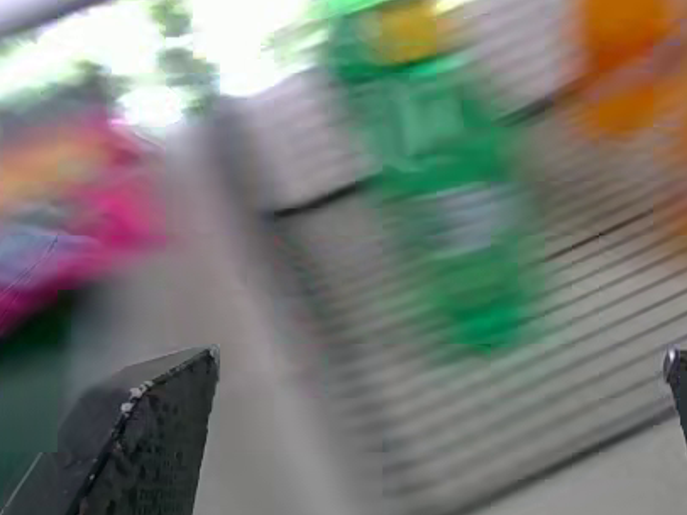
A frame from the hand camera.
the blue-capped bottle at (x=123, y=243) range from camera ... can't see any blue-capped bottle
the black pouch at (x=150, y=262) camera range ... can't see any black pouch
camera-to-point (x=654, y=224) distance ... 33.0cm
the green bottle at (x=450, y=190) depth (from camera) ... 28.3cm
